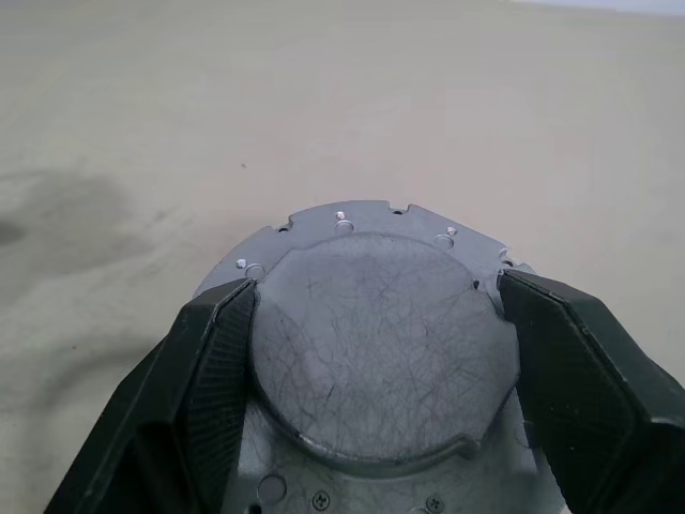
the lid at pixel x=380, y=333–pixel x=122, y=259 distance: 0.143 meters
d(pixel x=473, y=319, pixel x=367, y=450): 0.037 meters
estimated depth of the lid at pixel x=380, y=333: 0.092 meters
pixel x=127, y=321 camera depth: 0.162 meters
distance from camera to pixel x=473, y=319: 0.094 meters
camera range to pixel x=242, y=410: 0.085 meters
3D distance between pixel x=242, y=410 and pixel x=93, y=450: 0.031 meters
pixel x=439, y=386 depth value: 0.084 meters
